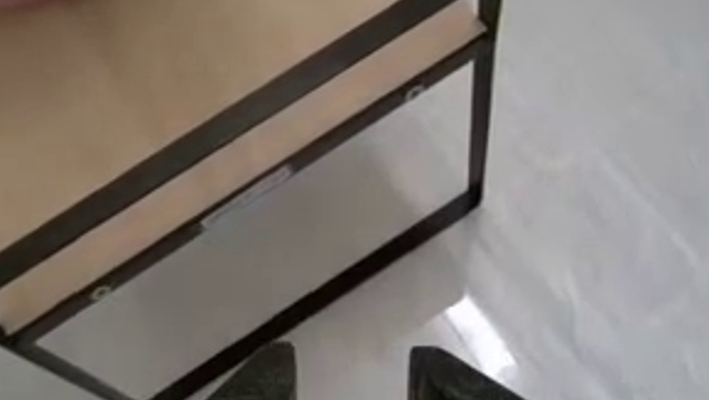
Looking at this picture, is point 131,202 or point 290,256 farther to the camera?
point 290,256

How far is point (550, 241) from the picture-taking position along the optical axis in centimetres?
41.2

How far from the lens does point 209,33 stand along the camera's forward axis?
294 mm

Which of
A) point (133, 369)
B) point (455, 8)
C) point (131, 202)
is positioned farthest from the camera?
point (133, 369)

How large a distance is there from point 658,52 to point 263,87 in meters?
0.280

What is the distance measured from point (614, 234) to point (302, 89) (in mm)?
220

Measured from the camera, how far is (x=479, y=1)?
0.272 m

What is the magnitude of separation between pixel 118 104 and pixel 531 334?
0.227 m

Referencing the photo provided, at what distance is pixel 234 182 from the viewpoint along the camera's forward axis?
26.6 centimetres

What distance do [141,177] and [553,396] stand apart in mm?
229

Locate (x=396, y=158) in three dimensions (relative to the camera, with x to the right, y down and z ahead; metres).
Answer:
(0.022, -0.022, 0.438)

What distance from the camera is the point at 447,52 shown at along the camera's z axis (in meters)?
0.281

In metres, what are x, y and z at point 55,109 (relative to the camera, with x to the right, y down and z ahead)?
(-0.110, -0.033, 0.284)

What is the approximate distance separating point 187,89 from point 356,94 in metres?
0.061

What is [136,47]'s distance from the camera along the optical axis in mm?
294

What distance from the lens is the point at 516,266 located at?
1.340ft

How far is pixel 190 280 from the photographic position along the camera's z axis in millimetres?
420

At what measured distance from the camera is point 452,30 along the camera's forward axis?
280mm

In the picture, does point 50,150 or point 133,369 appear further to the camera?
point 133,369

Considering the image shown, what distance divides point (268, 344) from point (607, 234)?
18.0 cm

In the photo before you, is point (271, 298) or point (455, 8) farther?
point (271, 298)

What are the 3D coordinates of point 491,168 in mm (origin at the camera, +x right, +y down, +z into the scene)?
(72, -17, 433)

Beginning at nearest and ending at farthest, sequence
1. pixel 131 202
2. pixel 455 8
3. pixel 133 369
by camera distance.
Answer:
pixel 131 202 → pixel 455 8 → pixel 133 369
